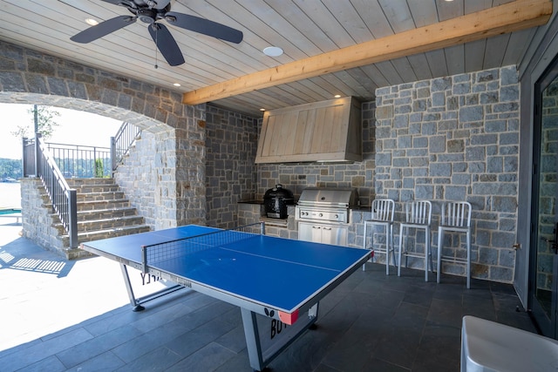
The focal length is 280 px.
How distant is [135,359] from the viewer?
77.5 inches

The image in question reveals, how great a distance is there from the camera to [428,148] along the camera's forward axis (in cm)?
380

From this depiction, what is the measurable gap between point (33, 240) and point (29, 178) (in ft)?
4.07

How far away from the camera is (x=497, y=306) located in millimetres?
2773

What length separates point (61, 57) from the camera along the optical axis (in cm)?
323

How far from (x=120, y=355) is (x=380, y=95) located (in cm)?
427

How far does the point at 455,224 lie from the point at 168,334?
3545 mm

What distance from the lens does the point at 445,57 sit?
3.06 metres

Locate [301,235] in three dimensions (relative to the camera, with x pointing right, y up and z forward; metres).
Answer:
(0.40, -0.90, 4.99)

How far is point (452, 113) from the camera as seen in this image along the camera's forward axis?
3631 mm

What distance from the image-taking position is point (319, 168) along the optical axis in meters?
5.46

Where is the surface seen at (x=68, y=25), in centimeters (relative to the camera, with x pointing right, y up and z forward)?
(-193, 147, 254)

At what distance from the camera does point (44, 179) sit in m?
5.30

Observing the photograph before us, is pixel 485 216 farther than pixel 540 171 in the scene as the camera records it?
Yes

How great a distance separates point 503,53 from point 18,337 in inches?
207

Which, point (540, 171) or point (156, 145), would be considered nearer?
point (540, 171)

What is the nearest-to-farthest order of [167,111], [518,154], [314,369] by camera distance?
[314,369] < [518,154] < [167,111]

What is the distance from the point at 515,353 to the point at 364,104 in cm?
437

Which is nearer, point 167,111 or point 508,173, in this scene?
point 508,173

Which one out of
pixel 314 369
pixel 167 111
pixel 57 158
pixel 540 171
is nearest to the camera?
pixel 314 369

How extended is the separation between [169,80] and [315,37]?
2.28 m

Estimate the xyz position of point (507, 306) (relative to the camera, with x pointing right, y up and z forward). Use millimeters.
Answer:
(2286, -1202, 2762)

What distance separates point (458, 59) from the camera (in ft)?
10.2
